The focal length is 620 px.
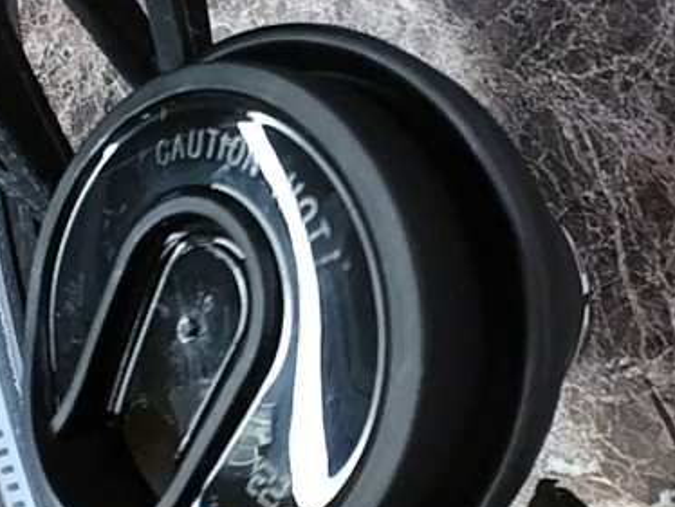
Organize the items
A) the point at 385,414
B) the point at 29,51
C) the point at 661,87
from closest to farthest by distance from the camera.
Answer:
the point at 385,414 → the point at 661,87 → the point at 29,51

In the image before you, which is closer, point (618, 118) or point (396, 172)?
point (396, 172)

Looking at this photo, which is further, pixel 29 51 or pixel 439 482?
pixel 29 51

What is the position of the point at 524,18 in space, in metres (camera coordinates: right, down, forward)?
(0.057, -0.071, 0.173)

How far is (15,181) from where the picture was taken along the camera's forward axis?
0.10 metres

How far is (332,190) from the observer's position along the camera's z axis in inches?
2.60

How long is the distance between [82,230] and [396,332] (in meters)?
0.05

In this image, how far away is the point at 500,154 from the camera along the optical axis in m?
0.07

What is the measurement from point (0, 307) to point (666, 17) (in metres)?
0.34

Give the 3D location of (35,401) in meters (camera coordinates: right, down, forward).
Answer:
(-0.048, 0.024, 0.089)

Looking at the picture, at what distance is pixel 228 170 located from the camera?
0.242 ft

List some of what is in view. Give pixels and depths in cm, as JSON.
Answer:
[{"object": "lid", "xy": [226, 323], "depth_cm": 7.6}]

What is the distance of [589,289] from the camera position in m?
0.17

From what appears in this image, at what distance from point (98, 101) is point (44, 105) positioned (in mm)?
204

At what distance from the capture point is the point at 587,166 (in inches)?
6.51

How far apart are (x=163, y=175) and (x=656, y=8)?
149 mm

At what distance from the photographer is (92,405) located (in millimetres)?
87

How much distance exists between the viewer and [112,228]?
0.277 ft
